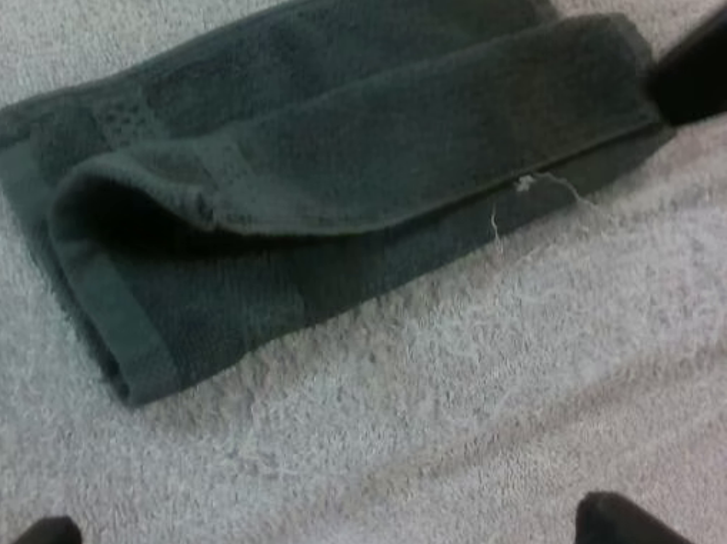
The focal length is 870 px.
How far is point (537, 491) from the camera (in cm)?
34.6
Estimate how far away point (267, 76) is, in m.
0.369
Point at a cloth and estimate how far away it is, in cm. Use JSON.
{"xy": [227, 193], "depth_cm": 33.6}
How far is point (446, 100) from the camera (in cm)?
38.2
